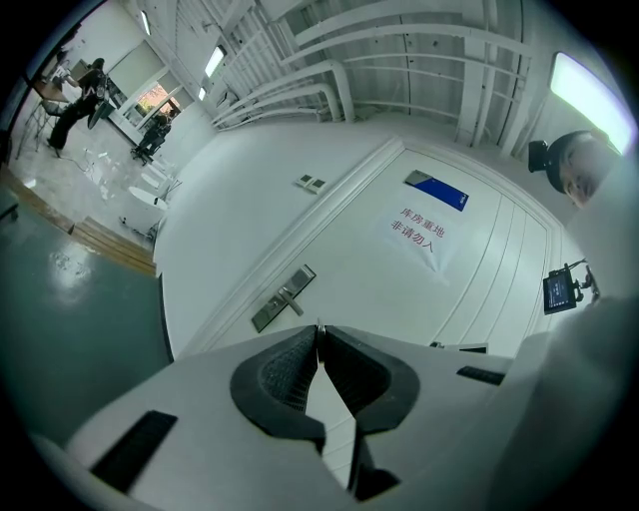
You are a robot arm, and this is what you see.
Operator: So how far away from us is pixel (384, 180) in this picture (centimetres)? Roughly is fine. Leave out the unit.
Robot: 66
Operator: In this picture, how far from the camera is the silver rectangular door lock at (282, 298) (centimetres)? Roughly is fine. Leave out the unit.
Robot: 57
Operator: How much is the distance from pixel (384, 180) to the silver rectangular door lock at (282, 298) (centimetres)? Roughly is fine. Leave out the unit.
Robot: 71
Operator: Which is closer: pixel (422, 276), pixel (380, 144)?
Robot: pixel (422, 276)
